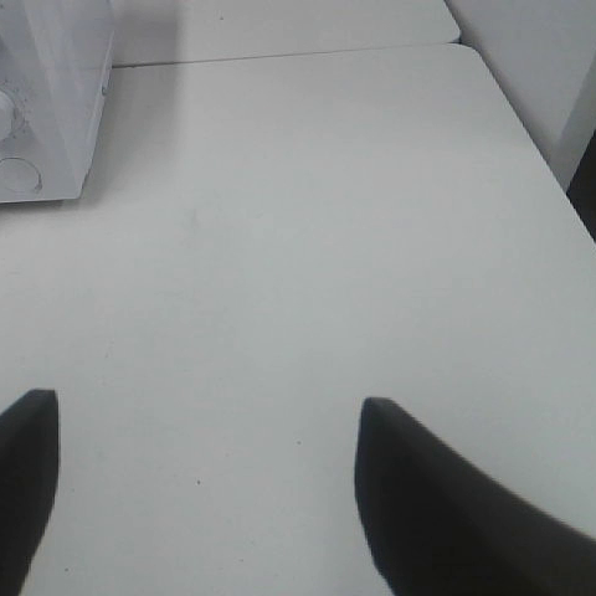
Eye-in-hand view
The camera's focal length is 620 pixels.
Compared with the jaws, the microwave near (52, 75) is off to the left.
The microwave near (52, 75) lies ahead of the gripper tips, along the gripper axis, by 0.387 metres.
